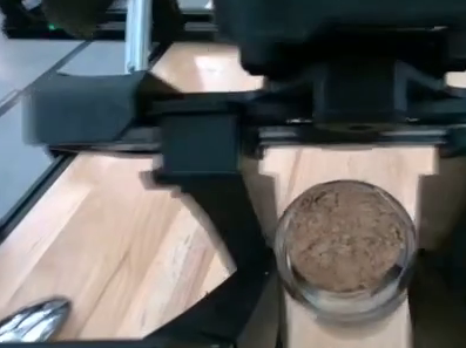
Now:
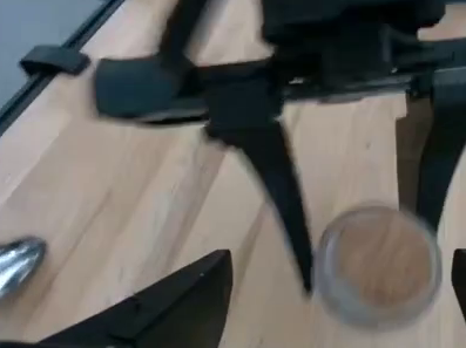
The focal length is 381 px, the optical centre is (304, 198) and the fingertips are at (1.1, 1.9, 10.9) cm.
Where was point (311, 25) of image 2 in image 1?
[294, 49]
